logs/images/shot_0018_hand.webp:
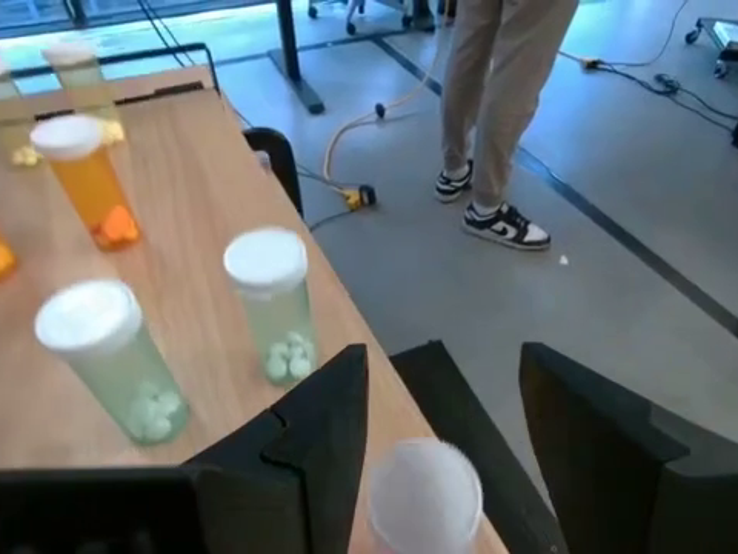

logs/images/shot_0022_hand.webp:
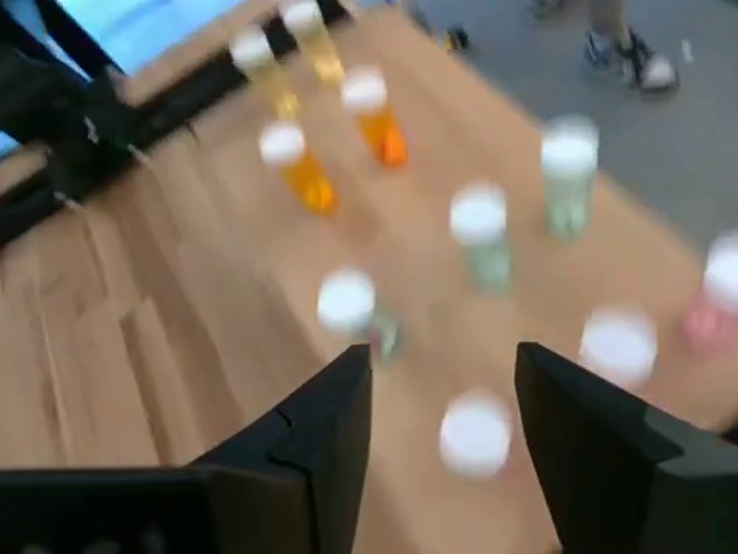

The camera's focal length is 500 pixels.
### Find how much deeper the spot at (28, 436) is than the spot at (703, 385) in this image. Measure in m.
About 0.3 metres

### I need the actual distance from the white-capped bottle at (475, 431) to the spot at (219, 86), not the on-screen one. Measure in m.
About 0.6 metres

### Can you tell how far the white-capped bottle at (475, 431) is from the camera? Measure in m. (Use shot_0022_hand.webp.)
About 0.2 metres

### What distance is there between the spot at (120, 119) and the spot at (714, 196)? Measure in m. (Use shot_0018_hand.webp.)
About 2.2 metres

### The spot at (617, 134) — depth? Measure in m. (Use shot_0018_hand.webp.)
About 2.2 metres

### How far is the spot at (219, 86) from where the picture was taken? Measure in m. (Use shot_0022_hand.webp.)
About 0.7 metres

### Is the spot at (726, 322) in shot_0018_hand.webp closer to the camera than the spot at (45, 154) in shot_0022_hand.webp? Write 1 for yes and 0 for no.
0

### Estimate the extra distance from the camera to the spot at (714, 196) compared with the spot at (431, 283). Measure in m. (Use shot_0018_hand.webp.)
About 0.3 metres

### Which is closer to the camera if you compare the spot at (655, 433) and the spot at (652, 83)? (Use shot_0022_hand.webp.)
The spot at (655, 433)

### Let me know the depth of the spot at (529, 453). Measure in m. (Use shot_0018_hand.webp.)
About 1.2 metres

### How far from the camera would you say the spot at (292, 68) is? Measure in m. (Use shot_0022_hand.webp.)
About 0.4 metres

